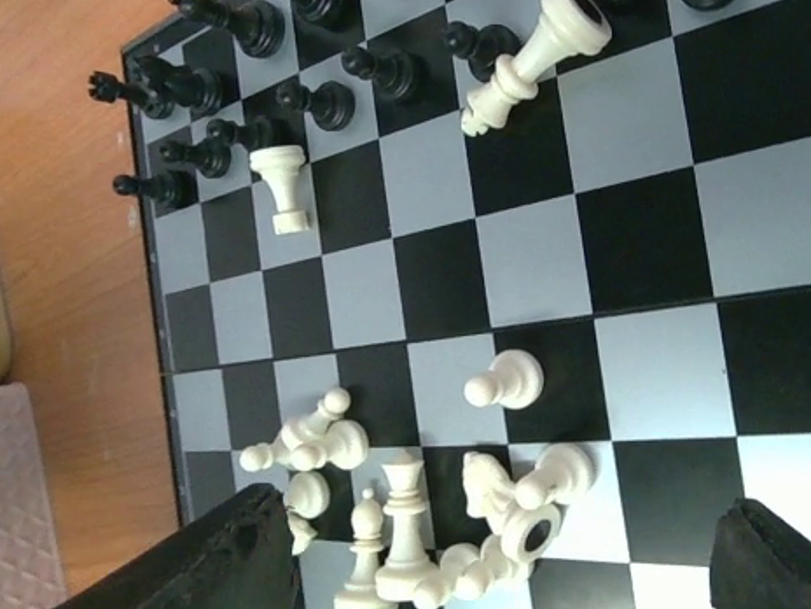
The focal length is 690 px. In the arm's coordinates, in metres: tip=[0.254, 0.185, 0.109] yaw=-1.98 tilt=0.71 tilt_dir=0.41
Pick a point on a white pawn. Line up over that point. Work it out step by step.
White pawn: pixel (509, 384)
Where the gripper would land: (692, 415)
Offset right in the image: about -0.044 m
Offset up in the image: about 0.006 m
Image right, in the arm's axes = (cos(yaw), sin(yaw)) = (cos(-1.98), sin(-1.98)) = (-0.398, -0.917)
Image up, in the arm's axes = (-sin(yaw), cos(yaw)) = (0.917, -0.398)
Move = offset right * image right + offset up * image up = -0.044 * (-0.398, -0.917) + 0.006 * (0.917, -0.398) = (0.023, 0.038) m
Target = tip + move = (0.254, 0.185) + (0.023, 0.038) = (0.277, 0.223) m
Length of the move = sqrt(0.023^2 + 0.038^2) = 0.044 m
Lined up already (within 0.02 m)? 0.044 >= 0.02, so no
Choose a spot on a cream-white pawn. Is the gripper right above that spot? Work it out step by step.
Cream-white pawn: pixel (563, 475)
Where the gripper would land: (692, 415)
Offset right in the image: about -0.030 m
Offset up in the image: about -0.016 m
Image right, in the arm's axes = (cos(yaw), sin(yaw)) = (cos(-1.98), sin(-1.98)) = (-0.398, -0.917)
Image up, in the arm's axes = (-sin(yaw), cos(yaw)) = (0.917, -0.398)
Move = offset right * image right + offset up * image up = -0.030 * (-0.398, -0.917) + (-0.016) * (0.917, -0.398) = (-0.003, 0.034) m
Target = tip + move = (0.254, 0.185) + (-0.003, 0.034) = (0.251, 0.219) m
Length of the move = sqrt((-0.003)^2 + 0.034^2) = 0.034 m
Lined up (within 0.02 m)? 0.034 >= 0.02, so no
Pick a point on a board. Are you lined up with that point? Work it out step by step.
Board: pixel (700, 226)
Where the gripper would land: (692, 415)
Offset right in the image: about 0.002 m
Offset up in the image: about 0.046 m
Image right, in the arm's axes = (cos(yaw), sin(yaw)) = (cos(-1.98), sin(-1.98)) = (-0.398, -0.917)
Image up, in the arm's axes = (-sin(yaw), cos(yaw)) = (0.917, -0.398)
Move = offset right * image right + offset up * image up = 0.002 * (-0.398, -0.917) + 0.046 * (0.917, -0.398) = (0.041, -0.020) m
Target = tip + move = (0.254, 0.185) + (0.041, -0.020) = (0.295, 0.165) m
Length of the move = sqrt(0.041^2 + (-0.020)^2) = 0.046 m
Lined up (within 0.02 m)? 0.046 >= 0.02, so no
